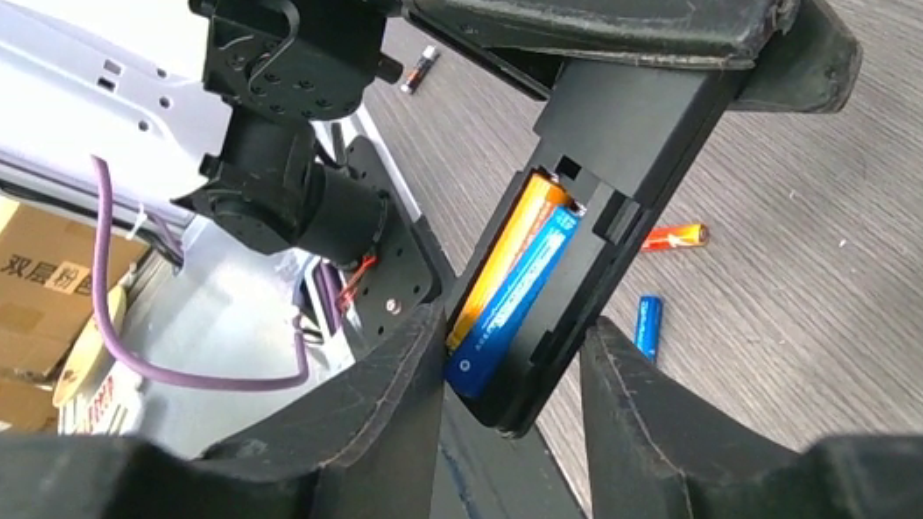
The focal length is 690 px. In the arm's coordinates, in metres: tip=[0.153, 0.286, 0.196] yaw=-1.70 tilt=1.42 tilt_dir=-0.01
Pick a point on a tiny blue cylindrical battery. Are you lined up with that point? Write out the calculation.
Tiny blue cylindrical battery: pixel (648, 325)
Going straight down, the gripper lands at: (511, 324)
Error right in the picture ≈ -0.060 m, ignoring height (the point only appears right of the landing spot because of the viewpoint)
Error up in the picture ≈ 0.069 m
Picture right, in the arm's axes = (cos(yaw), sin(yaw)) = (cos(-1.70), sin(-1.70)) = (-0.129, -0.992)
Picture up, in the arm's axes = (-sin(yaw), cos(yaw)) = (0.992, -0.129)
Move = error right × picture right + error up × picture up = -0.060 × (-0.129, -0.992) + 0.069 × (0.992, -0.129) = (0.076, 0.051) m
New position = tip + move = (0.153, 0.286) + (0.076, 0.051) = (0.229, 0.337) m
Distance to move = √(0.076² + 0.051²) = 0.092 m
Lined up (within 0.02 m)? 0.092 ≥ 0.02, so no
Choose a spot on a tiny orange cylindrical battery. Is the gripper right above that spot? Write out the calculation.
Tiny orange cylindrical battery: pixel (687, 234)
Going straight down, the gripper lands at: (511, 324)
Error right in the picture ≈ -0.034 m, ignoring height (the point only appears right of the landing spot because of the viewpoint)
Error up in the picture ≈ 0.108 m
Picture right, in the arm's axes = (cos(yaw), sin(yaw)) = (cos(-1.70), sin(-1.70)) = (-0.129, -0.992)
Picture up, in the arm's axes = (-sin(yaw), cos(yaw)) = (0.992, -0.129)
Move = error right × picture right + error up × picture up = -0.034 × (-0.129, -0.992) + 0.108 × (0.992, -0.129) = (0.112, 0.020) m
New position = tip + move = (0.153, 0.286) + (0.112, 0.020) = (0.265, 0.306) m
Distance to move = √(0.112² + 0.020²) = 0.114 m
Lined up (within 0.02 m)? 0.114 ≥ 0.02, so no
